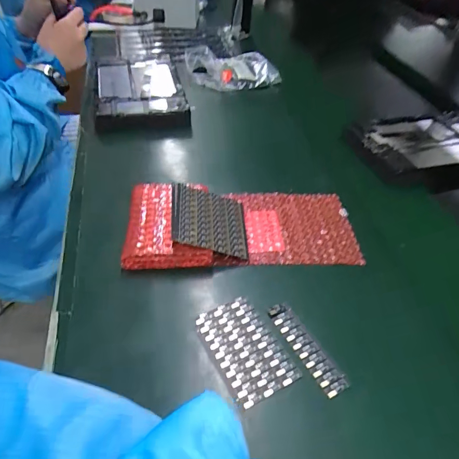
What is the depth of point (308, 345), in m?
0.360
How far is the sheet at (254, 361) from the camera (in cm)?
36.1
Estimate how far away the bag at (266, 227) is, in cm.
46.2
